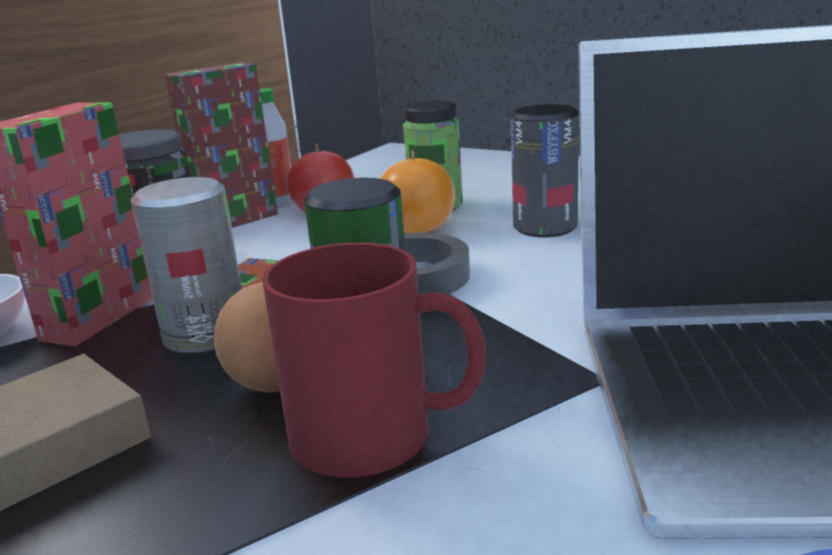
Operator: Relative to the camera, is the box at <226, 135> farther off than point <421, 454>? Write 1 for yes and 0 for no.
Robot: 1
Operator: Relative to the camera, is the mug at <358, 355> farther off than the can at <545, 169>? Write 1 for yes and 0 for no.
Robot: 0
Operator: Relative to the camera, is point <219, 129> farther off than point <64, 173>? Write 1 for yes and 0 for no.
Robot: 1
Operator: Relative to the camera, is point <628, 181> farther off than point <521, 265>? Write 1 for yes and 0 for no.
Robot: 0
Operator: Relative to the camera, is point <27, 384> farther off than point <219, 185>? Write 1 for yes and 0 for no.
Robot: 0
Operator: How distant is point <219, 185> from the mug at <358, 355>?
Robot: 0.224 meters
